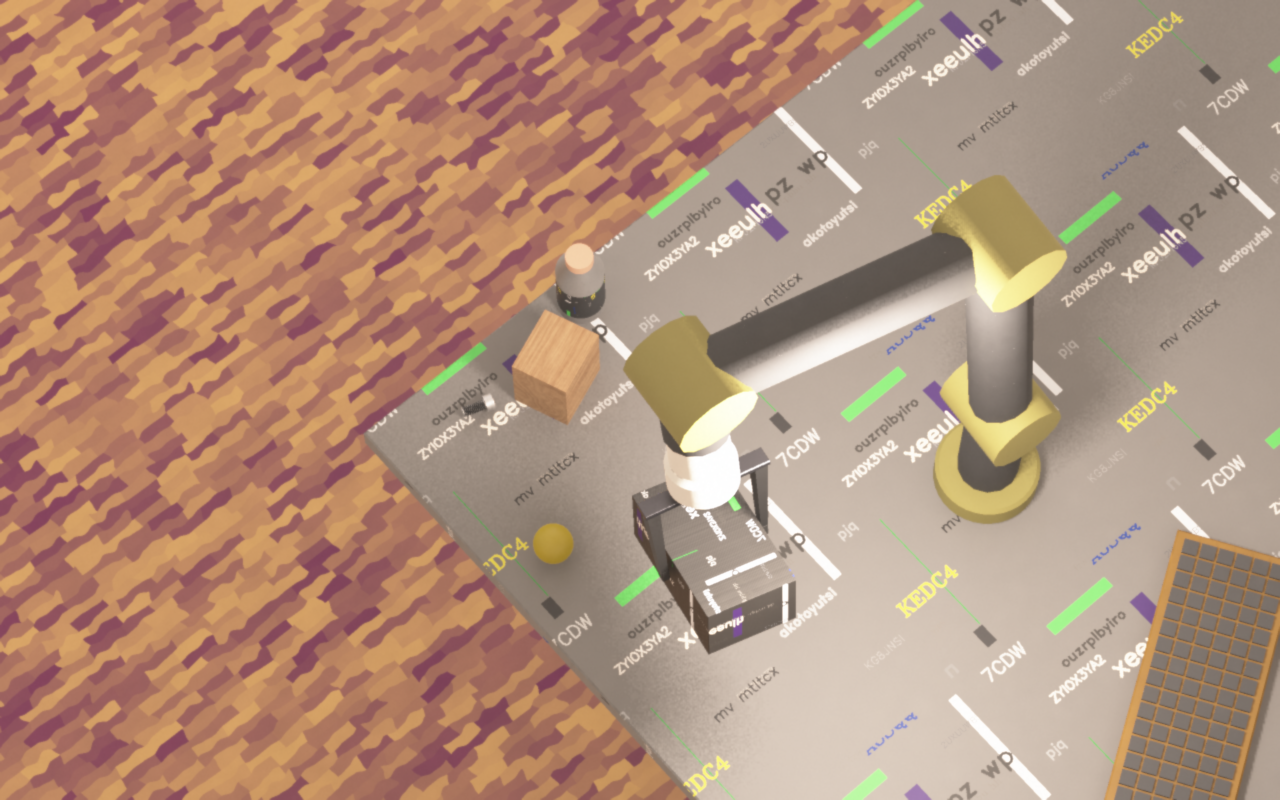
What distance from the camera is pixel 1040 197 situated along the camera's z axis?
13.720ft

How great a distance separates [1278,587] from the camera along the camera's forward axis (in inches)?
156.79

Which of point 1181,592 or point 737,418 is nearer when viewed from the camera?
point 737,418

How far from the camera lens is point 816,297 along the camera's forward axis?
3447 millimetres

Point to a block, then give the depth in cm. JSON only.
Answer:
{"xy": [556, 367], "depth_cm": 400.6}

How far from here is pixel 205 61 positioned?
17.447 ft

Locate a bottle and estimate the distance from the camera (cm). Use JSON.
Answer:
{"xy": [580, 284], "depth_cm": 404.3}

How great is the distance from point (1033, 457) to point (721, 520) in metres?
0.483

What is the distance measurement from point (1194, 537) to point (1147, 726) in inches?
8.63

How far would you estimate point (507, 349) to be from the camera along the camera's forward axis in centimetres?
411.3

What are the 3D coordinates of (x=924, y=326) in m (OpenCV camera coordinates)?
(0.309, -0.080, 4.121)

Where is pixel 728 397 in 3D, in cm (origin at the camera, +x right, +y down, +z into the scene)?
(8.0, -0.2, 342.5)

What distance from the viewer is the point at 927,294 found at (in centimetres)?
343.5

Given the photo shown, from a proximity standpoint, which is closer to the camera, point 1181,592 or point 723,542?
point 723,542

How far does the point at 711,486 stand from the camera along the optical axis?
3549mm

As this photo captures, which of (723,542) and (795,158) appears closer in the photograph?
(723,542)

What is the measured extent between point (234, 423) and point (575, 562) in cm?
119.4

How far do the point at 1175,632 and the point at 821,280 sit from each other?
0.550m

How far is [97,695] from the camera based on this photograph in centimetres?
495.0
